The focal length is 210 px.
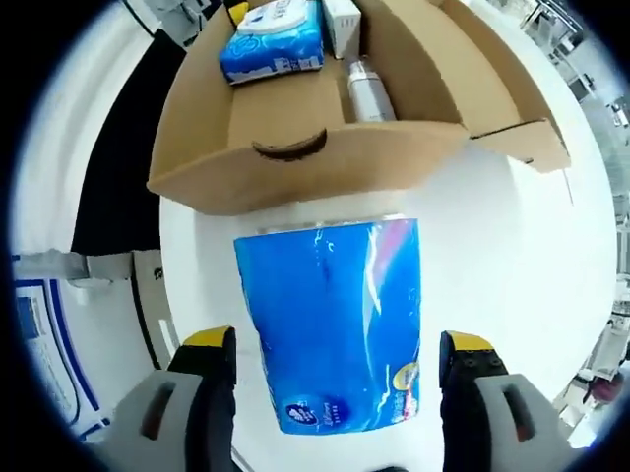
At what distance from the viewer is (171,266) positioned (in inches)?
6.36

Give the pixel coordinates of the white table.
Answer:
(512,256)

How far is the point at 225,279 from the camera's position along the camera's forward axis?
15.9cm

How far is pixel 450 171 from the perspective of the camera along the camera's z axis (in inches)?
6.23

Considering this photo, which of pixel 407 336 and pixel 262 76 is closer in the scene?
pixel 407 336

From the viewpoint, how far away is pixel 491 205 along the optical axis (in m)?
0.16

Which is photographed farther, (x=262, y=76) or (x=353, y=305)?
(x=262, y=76)

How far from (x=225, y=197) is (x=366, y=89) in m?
0.13

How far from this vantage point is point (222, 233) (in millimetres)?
161

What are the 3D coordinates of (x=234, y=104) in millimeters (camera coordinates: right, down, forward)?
(-99, -141, 165)

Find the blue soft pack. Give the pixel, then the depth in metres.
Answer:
[333, 324], 0.090 metres

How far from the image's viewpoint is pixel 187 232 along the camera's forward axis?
0.534 ft

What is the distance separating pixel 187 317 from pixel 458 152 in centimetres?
30.8

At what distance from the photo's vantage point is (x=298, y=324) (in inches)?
3.57

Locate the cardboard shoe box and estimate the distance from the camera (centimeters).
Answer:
(295,172), 9.7 centimeters

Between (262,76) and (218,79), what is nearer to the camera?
(218,79)

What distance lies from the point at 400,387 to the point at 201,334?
110mm

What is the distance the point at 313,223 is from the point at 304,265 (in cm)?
7.1

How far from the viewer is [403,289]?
9.3 cm

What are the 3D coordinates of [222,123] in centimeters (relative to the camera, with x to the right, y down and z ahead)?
(-9.8, -10.8, 15.0)
